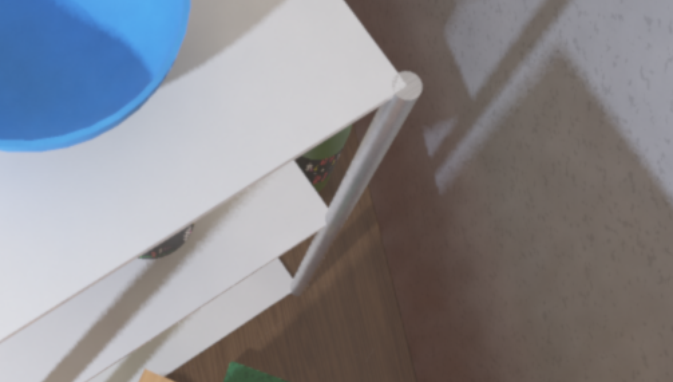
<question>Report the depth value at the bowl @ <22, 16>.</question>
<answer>49.3 cm</answer>
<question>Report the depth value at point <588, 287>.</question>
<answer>85.0 cm</answer>
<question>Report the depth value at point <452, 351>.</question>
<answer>125.9 cm</answer>
